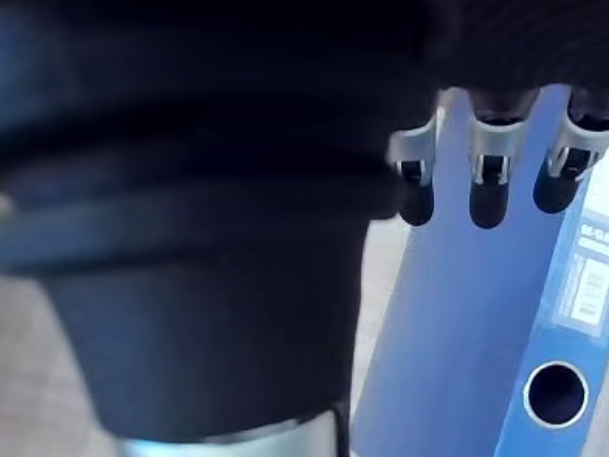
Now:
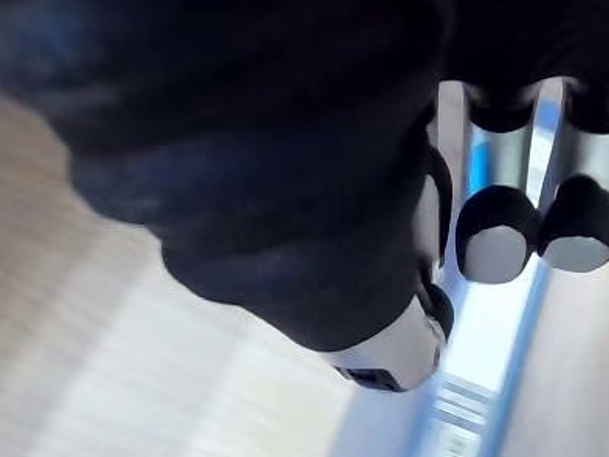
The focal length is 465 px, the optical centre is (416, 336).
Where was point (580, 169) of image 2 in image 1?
moved
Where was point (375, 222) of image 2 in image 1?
on the gripper
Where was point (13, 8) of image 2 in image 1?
on the gripper
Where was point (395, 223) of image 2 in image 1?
on the gripper
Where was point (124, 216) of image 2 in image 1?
on the gripper
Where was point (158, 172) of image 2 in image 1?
on the gripper
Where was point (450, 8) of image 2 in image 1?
on the gripper
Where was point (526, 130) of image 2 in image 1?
on the gripper
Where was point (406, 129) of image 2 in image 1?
on the gripper
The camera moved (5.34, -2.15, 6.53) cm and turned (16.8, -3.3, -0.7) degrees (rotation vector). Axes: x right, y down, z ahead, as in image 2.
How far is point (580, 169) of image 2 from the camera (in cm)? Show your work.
Match in image 1: it moved, so can't triangulate
Estimated depth ≈ 12.1 cm
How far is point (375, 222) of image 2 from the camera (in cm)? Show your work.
Match in image 1: it moves with the camera, so can't triangulate
Estimated depth ≈ 5.9 cm
